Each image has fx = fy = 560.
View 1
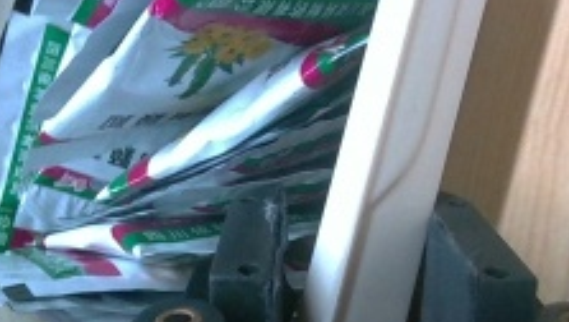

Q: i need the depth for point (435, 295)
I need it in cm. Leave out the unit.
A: 8.4
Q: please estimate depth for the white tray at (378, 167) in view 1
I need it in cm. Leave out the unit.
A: 8.4
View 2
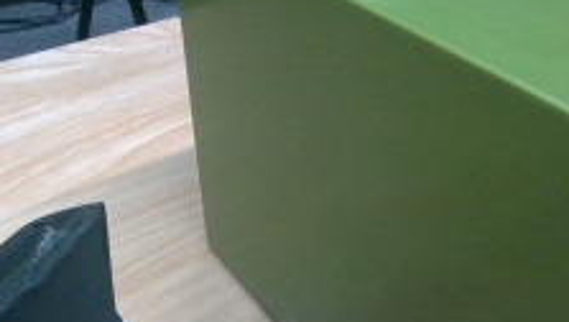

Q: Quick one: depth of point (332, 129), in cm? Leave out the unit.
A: 12.7
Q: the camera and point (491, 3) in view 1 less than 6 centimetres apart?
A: no
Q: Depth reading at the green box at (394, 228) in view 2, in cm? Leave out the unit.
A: 12.1
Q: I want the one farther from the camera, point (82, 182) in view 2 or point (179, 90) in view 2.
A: point (179, 90) in view 2
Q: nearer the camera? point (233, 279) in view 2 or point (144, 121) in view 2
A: point (233, 279) in view 2
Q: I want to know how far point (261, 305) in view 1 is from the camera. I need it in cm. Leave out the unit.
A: 7.6
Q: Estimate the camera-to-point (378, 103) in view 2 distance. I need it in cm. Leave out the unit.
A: 11.2
